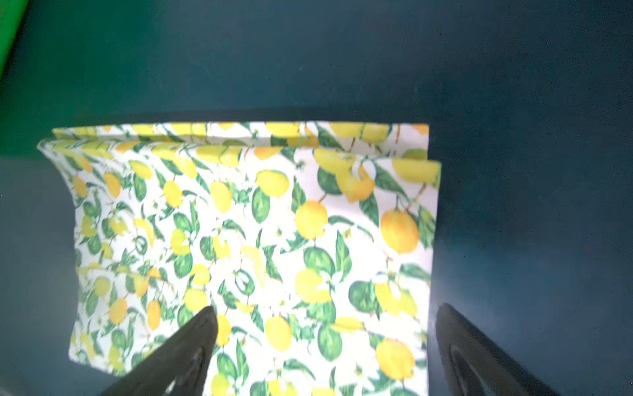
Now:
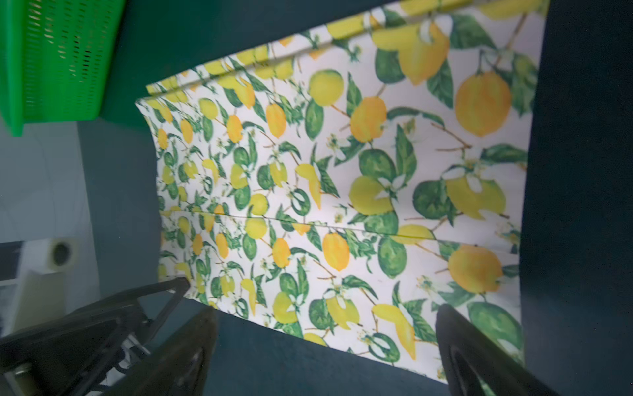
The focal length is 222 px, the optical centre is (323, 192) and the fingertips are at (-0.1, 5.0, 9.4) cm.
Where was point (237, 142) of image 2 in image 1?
[177, 207]
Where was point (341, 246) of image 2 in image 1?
[284, 329]
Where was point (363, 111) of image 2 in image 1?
[307, 212]
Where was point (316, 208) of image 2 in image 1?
[260, 290]
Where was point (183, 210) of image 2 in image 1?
[104, 269]
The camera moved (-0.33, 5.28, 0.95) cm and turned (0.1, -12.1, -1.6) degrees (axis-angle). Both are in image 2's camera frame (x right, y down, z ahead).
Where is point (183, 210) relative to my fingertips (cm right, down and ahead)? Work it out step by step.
Same point in image 1: (104, 269)
Lens distortion: small, but non-square pixels can throw off triangulation
Depth ≈ 26.2 cm
Right of the camera = (x − centre x) × depth ÷ focal length = (183 − 323) × 26.2 ÷ 222 = -16.5 cm
Down from the camera = (y − centre y) × depth ÷ focal length = (210 − 192) × 26.2 ÷ 222 = 2.1 cm
Offset = (right, down, depth) − fingertips = (-16.5, 2.1, 26.2) − (-0.1, 5.0, 9.4) = (-16.4, -2.9, 16.8) cm
Between the fingers? no
